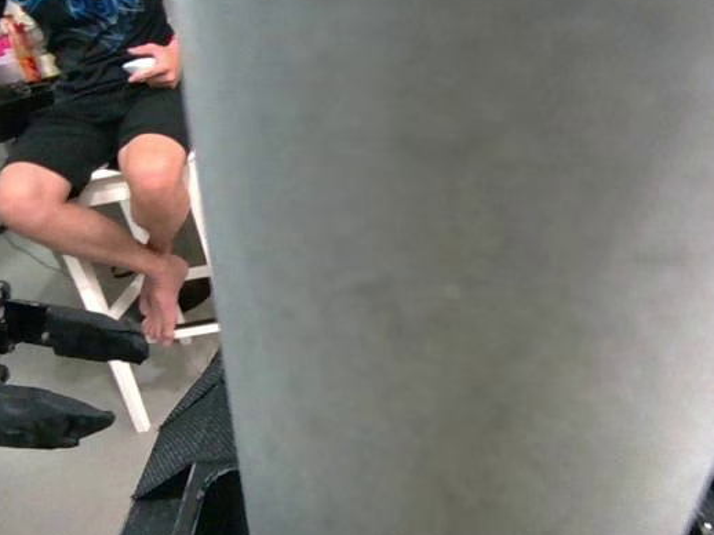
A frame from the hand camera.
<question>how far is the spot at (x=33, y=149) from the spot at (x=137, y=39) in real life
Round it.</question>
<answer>29 centimetres</answer>
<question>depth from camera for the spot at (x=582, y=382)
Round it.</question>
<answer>5 centimetres</answer>
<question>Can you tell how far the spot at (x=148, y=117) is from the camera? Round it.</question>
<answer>100 centimetres</answer>
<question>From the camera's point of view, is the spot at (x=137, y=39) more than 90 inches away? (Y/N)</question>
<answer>N</answer>
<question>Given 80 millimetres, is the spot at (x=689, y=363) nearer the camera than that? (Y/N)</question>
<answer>Y</answer>
